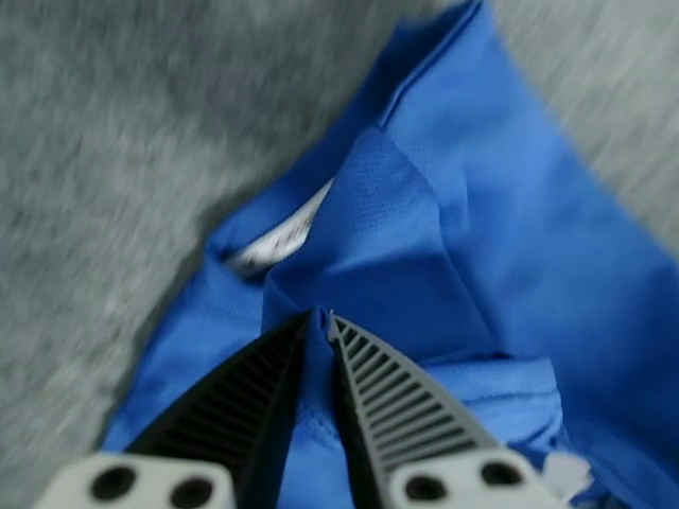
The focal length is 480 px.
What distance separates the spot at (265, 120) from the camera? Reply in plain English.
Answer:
Approximately 17.3 centimeters.
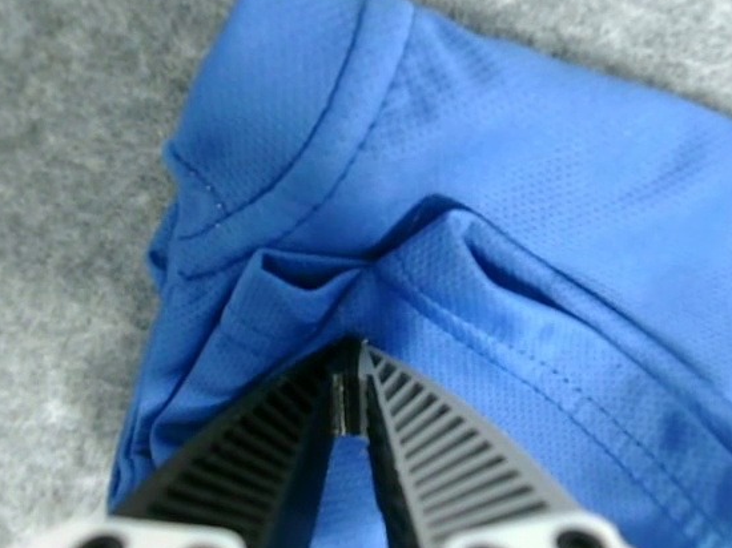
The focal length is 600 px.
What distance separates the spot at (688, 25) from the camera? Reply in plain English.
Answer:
Approximately 11.7 centimeters.
